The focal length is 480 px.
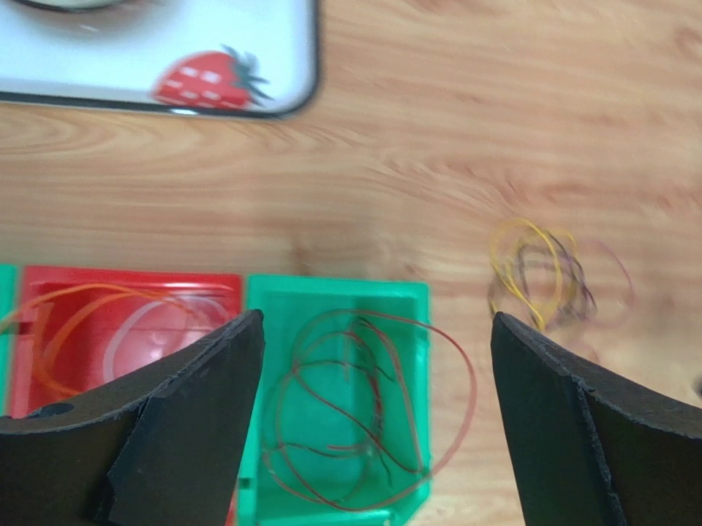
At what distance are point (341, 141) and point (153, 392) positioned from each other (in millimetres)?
341

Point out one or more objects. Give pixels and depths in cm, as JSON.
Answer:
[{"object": "green bin", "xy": [333, 291], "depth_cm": 30.3}, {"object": "red bin", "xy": [124, 280], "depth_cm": 27.9}]

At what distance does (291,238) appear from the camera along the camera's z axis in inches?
15.08

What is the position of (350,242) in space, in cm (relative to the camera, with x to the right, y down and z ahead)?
(0.0, -1.7, 39.3)

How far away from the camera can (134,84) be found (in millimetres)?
369

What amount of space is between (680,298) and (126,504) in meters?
0.53

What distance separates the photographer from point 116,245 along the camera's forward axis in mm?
356

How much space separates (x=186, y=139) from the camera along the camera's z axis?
376 millimetres

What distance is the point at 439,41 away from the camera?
1.422 feet

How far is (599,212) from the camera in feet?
1.47

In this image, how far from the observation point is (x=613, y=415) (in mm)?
72

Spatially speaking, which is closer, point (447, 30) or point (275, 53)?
point (275, 53)

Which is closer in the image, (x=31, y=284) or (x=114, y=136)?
(x=31, y=284)

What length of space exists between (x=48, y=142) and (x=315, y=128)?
0.20m

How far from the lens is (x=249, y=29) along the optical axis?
15.47 inches

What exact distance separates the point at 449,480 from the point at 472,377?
0.09m

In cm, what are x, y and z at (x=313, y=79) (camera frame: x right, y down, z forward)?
(-3.0, -14.9, 39.1)

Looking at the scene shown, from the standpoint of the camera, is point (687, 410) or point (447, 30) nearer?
point (687, 410)
